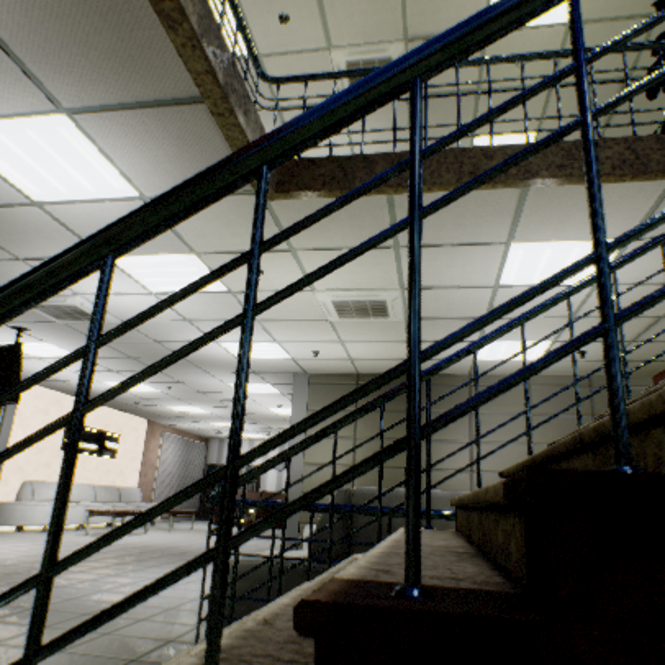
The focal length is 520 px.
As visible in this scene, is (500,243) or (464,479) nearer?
(500,243)

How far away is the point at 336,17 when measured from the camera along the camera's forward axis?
21.7 feet

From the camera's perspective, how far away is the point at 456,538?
2224 mm

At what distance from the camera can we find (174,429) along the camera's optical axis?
19.4 meters

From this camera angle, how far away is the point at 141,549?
933 centimetres

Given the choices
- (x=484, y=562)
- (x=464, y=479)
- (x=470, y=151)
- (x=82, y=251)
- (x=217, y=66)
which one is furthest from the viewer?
(x=464, y=479)

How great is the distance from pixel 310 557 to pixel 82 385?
8.31 feet

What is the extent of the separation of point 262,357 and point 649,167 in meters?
6.60

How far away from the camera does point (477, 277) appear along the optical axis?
544 cm

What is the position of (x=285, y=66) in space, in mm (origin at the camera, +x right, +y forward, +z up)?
(-653, 7414, 3729)

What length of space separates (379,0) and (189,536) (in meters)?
11.8

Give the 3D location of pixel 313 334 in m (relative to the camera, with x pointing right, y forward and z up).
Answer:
(-0.27, 7.62, -0.05)

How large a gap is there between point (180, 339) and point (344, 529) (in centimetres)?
549

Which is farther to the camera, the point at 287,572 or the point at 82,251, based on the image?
the point at 287,572

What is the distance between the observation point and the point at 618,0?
6214 millimetres

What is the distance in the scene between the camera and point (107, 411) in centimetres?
1537

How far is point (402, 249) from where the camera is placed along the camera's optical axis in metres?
4.94

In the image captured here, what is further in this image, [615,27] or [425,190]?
[615,27]

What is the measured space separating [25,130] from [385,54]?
5.05m

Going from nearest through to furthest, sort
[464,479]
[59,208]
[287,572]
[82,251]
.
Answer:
[82,251]
[287,572]
[59,208]
[464,479]

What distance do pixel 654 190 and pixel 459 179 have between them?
4.78ft

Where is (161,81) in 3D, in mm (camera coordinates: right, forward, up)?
(-1001, 3085, 1466)

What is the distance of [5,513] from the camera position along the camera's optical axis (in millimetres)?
11202
